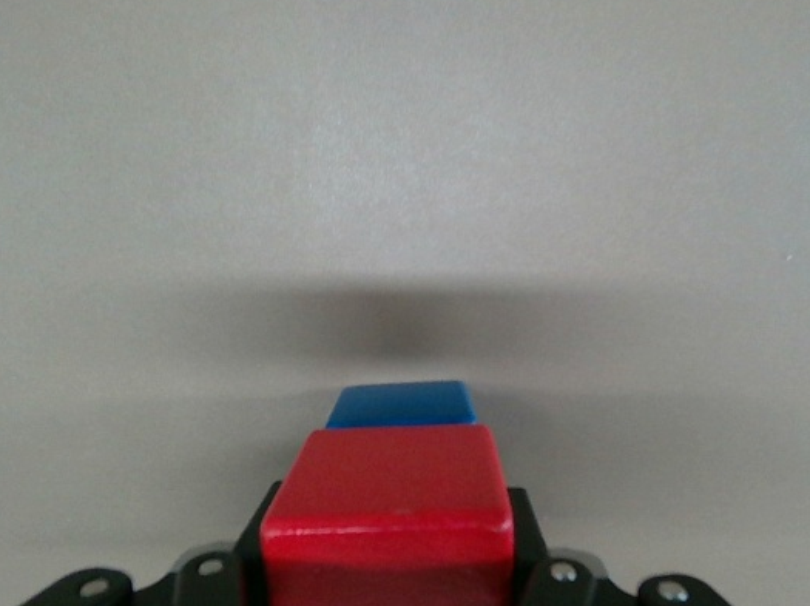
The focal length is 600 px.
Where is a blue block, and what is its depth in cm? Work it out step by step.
Pixel: (405, 404)
Opposite edges: (333, 407), (472, 402)
Size in pixels = √((472 - 333)² + (407 - 402)²) = 139 px
True size ≈ 4.8 cm
Depth = focal length · true size / size in pixels = 600 · 4.8 / 139 = 20.7 cm
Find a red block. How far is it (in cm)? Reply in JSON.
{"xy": [389, 537], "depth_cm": 11.8}
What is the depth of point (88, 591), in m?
0.11
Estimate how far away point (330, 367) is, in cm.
23.4
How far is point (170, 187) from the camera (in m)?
0.22
